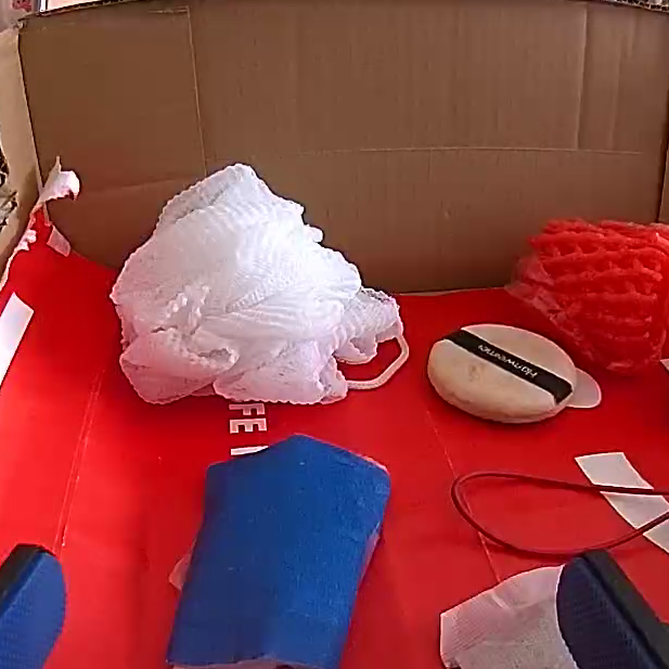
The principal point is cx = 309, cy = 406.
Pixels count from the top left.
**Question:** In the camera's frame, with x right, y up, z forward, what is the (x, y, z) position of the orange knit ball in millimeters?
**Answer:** 114, 29, 225

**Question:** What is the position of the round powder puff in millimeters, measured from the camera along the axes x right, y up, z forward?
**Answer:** 69, -1, 227

